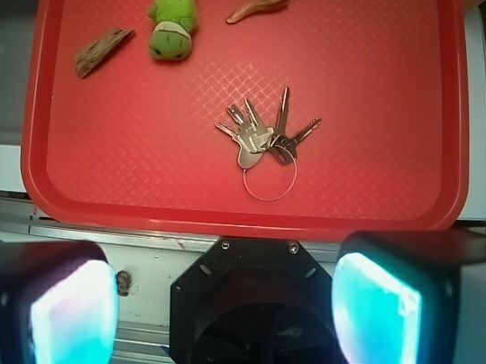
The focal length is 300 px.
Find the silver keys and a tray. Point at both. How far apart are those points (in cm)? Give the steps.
Silver keys: pixel (262, 139), depth: about 26.8 cm
Tray: pixel (120, 139), depth: about 27.6 cm
Difference across the image: about 13.1 cm
Depth difference = 27.6 - 26.8 = 0.8 cm
Straight-line distance = sqrt(difference across the image^2 + depth difference^2) = sqrt(13.1^2 + 0.8^2) = 13.1 cm
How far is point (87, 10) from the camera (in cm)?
28.4
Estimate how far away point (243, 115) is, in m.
0.27
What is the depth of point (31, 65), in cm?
26.9
